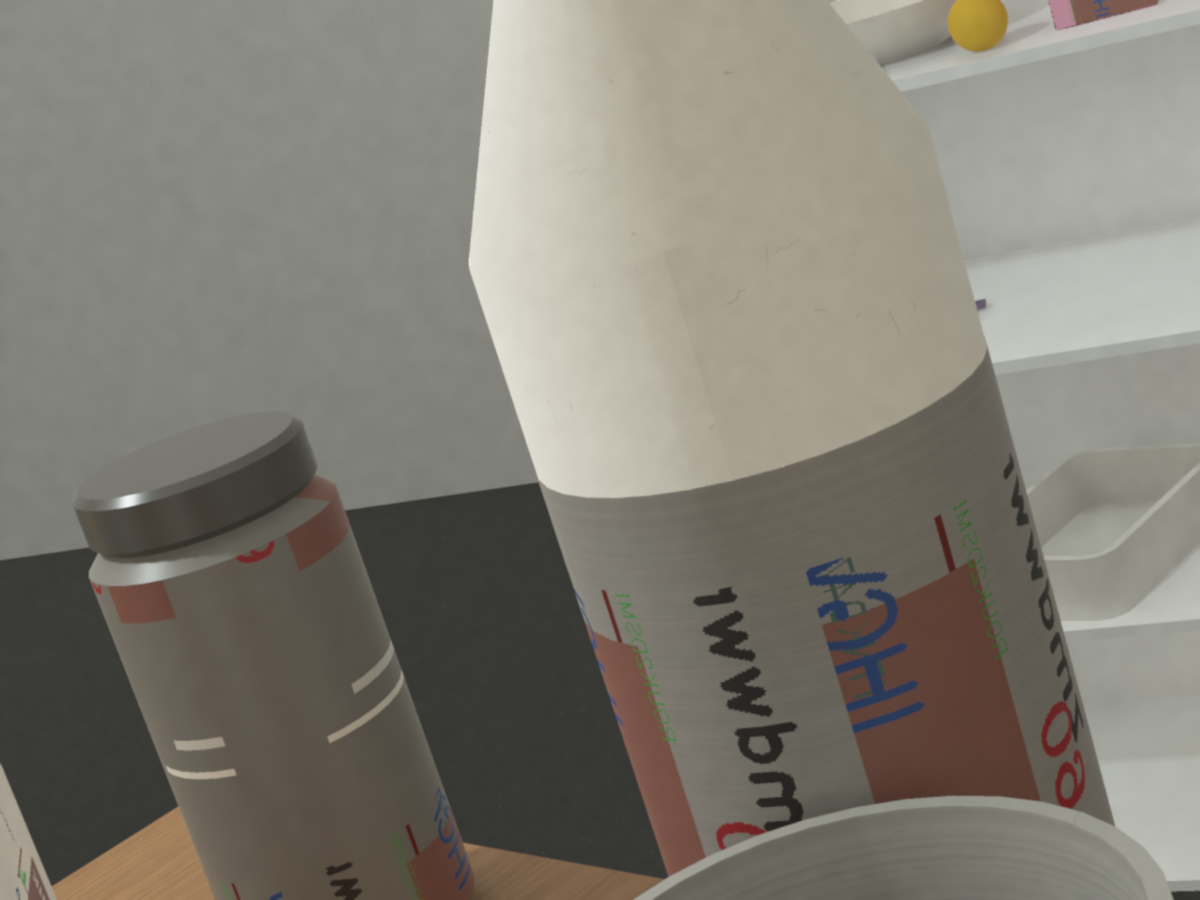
Q: Tell me the distance from the camera to the jar @ column 267, row 669. Give it in inches. Format: JSON
A: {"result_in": 20.4}
Q: Tell me the distance from the camera to the spot at pixel column 749, row 584. Give it in inches. Format: JSON
A: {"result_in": 13.1}
Q: Tell me the distance from the camera to the spot at pixel column 1090, row 707. Give it in inches. Format: JSON
A: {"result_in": 76.3}
Q: Tell me the distance from the camera to the spot at pixel column 793, row 568. Give it in inches. Format: JSON
A: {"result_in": 13.1}
Q: Tell me the distance from the camera to the spot at pixel column 745, row 265. Give it in inches. Format: JSON
A: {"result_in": 12.6}
Q: Tell me the distance from the camera to the spot at pixel column 619, row 744. Give it in inches. Format: JSON
A: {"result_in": 86.5}
Q: For this image, determine the depth of the spot at pixel column 825, row 541. Give it in inches. Format: JSON
A: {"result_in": 13.0}
Q: Can you tell how far the spot at pixel column 718, row 770 is from the camera, in inches? Format: JSON
A: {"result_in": 13.7}
